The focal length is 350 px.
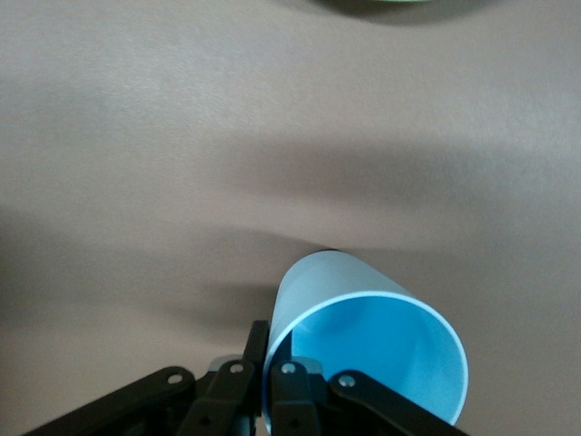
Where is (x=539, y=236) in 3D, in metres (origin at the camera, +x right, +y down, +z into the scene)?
(0.140, 0.008, 0.198)

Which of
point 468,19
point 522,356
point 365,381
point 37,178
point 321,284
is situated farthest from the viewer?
point 522,356

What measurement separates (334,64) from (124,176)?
126 millimetres

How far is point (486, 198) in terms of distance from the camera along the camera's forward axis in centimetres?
19.3

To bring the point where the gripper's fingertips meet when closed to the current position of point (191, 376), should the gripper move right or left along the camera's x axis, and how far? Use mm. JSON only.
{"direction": "left", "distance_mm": 23}

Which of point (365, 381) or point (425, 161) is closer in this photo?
point (365, 381)

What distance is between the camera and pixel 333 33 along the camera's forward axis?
17.2cm

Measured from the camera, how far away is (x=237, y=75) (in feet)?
0.583

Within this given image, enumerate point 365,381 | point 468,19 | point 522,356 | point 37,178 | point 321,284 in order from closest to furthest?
1. point 365,381
2. point 321,284
3. point 468,19
4. point 37,178
5. point 522,356

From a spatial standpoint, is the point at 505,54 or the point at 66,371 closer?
the point at 505,54

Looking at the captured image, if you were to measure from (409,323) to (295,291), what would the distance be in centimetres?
6.0

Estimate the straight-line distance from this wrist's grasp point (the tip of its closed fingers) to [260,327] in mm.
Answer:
20

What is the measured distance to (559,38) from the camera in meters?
0.172

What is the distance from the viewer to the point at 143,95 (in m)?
0.180

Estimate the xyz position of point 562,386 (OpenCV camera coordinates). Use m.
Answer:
(0.172, 0.105, 0.224)

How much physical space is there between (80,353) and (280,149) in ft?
0.591

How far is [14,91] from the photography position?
0.180m

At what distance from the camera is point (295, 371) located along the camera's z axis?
11.7 centimetres

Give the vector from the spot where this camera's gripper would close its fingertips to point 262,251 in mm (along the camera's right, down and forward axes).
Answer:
(-7, -46, 38)

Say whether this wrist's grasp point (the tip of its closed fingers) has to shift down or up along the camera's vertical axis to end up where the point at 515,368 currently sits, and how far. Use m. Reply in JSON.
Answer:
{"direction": "down", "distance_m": 0.030}

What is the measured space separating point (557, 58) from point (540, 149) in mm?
44

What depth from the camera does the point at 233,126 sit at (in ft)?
0.604

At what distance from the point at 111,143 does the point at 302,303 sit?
0.135 m

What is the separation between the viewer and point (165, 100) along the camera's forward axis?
181mm

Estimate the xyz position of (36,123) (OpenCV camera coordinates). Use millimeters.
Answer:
(-136, -52, 185)

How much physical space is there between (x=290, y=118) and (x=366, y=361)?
0.134 meters

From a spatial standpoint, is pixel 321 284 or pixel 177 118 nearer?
pixel 321 284
